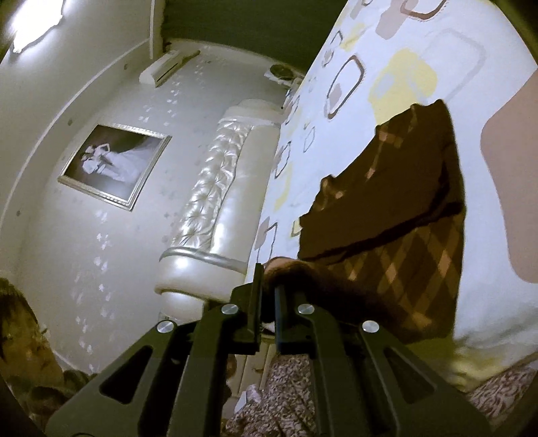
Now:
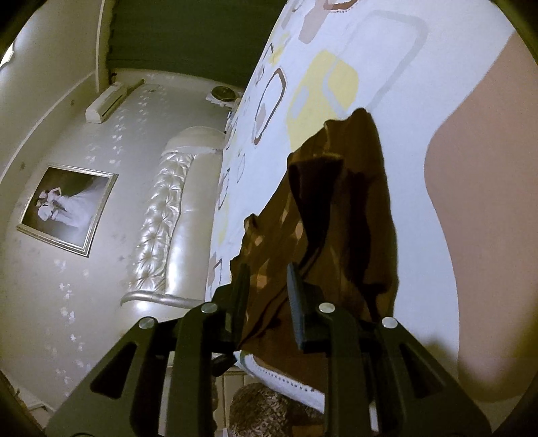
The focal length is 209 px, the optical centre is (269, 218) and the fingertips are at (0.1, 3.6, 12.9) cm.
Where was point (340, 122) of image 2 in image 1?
[424, 107]
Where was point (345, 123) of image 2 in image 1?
[428, 108]
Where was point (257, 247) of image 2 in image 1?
[336, 201]
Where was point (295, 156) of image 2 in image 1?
[383, 127]
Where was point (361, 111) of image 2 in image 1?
[440, 102]
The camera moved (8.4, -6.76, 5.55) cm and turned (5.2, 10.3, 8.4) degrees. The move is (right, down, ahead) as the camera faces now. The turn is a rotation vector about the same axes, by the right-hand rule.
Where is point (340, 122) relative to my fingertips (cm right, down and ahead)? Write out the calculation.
Match in image 1: (424, 107)
Lens distortion: too large to triangulate
Estimated depth ≈ 20.2 cm
Right of the camera ≈ 7.8 cm
Down from the camera ≈ -10.4 cm
Offset = (right, down, depth) - fingertips = (7.8, -10.4, 20.2) - (0.1, 3.6, 12.9) = (7.7, -14.0, 7.3) cm
Would closing now pinch that exact spot? no
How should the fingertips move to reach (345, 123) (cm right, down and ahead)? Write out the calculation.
Match in image 1: (428, 108)
Lens distortion: too large to triangulate
Estimated depth ≈ 19.4 cm
Right of the camera ≈ 8.1 cm
Down from the camera ≈ -10.1 cm
Offset = (right, down, depth) - fingertips = (8.1, -10.1, 19.4) - (0.1, 3.6, 12.9) = (8.0, -13.7, 6.5) cm
Would closing now pinch that exact spot? no
